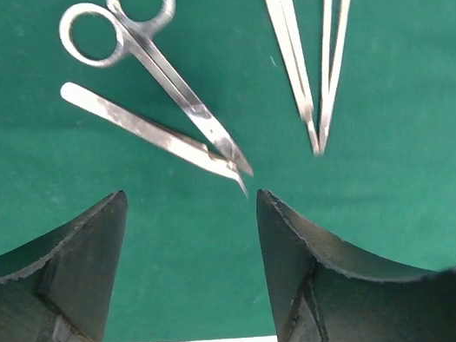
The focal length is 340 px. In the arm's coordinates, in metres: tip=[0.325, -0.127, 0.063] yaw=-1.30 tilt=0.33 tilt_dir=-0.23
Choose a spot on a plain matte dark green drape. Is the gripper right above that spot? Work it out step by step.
Plain matte dark green drape: pixel (6, 146)
Where the gripper would land: (180, 137)
Offset right in the picture ≈ -0.091 m
Offset up in the picture ≈ 0.002 m
Picture right, in the arm's axes = (cos(yaw), sin(yaw)) = (cos(-1.30), sin(-1.30)) = (0.267, -0.964)
Picture up, in the arm's axes = (-sin(yaw), cos(yaw)) = (0.964, 0.267)
Move = offset right × picture right + offset up × picture up = -0.091 × (0.267, -0.964) + 0.002 × (0.964, 0.267) = (-0.022, 0.088) m
Target = tip + move = (0.325, -0.127) + (-0.022, 0.088) = (0.303, -0.039) m
Length of the move = √((-0.022)² + 0.088²) = 0.091 m
Lined up (within 0.02 m)? 0.091 ≥ 0.02, so no
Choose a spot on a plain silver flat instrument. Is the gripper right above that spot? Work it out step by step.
Plain silver flat instrument: pixel (136, 126)
Where the gripper would land: (180, 137)
Offset right in the picture ≈ -0.024 m
Offset up in the picture ≈ 0.009 m
Picture right, in the arm's axes = (cos(yaw), sin(yaw)) = (cos(-1.30), sin(-1.30)) = (0.267, -0.964)
Picture up, in the arm's axes = (-sin(yaw), cos(yaw)) = (0.964, 0.267)
Move = offset right × picture right + offset up × picture up = -0.024 × (0.267, -0.964) + 0.009 × (0.964, 0.267) = (0.002, 0.026) m
Target = tip + move = (0.325, -0.127) + (0.002, 0.026) = (0.327, -0.101) m
Length of the move = √(0.002² + 0.026²) = 0.026 m
Lined up (within 0.02 m)? 0.026 ≥ 0.02, so no
